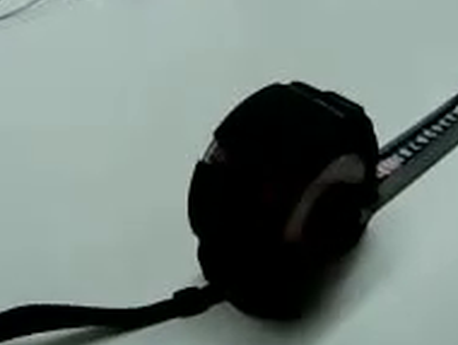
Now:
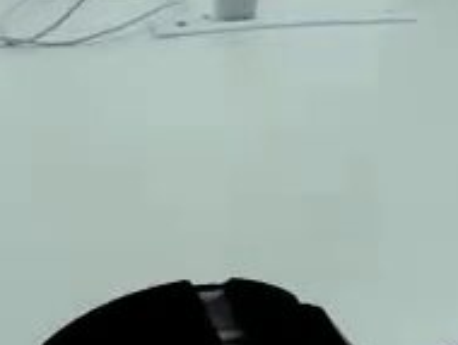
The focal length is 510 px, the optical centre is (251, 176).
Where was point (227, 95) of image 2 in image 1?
[160, 28]
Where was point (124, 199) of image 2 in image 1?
[127, 107]
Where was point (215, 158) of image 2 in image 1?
[177, 69]
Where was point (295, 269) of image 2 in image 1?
hidden
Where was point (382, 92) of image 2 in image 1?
[274, 7]
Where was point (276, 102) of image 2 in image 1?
[199, 26]
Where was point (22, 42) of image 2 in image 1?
out of view
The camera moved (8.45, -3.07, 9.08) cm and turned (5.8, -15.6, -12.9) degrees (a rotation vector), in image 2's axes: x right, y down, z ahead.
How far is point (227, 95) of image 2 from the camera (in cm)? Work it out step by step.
Same point in image 1: (160, 28)
Lens distortion: too large to triangulate
Depth by eye ≈ 36.9 cm
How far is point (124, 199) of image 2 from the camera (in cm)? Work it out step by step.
Same point in image 1: (127, 107)
Lens distortion: small
With the camera's turn undone = (127, 107) rotated by (-5.8, 15.6, 12.9) degrees = (280, 150)
Parallax in x = 280 - 124 = 156 px
Pixels from centre = 280 - 251 = 29 px
Depth = (focal length · move right - pixels from centre · move ahead) / parallax = (510 · 8.45 - 29 · 9.08) / 156 = (4309.5 - 263.32) / 156 = 4046.18 / 156 = 25.9 cm
